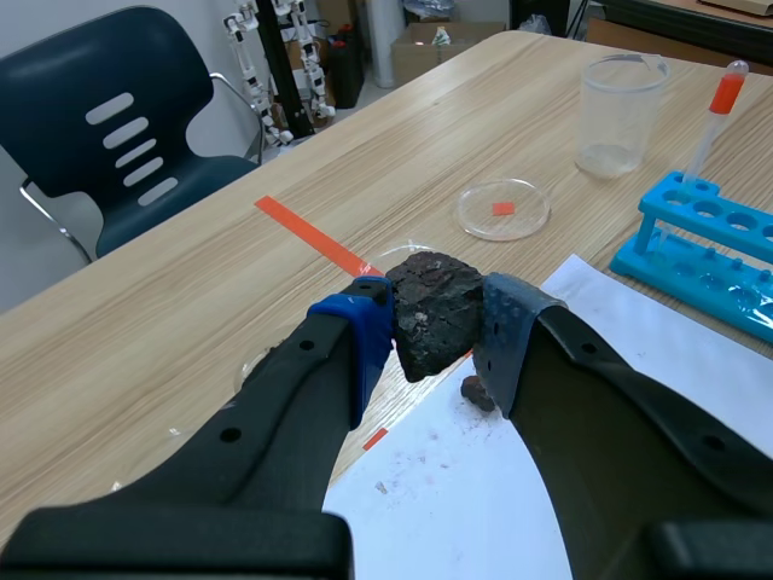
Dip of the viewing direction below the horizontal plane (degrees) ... 46
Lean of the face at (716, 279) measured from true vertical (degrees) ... 87
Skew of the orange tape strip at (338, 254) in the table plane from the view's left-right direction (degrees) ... 47
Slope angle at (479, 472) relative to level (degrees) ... 1
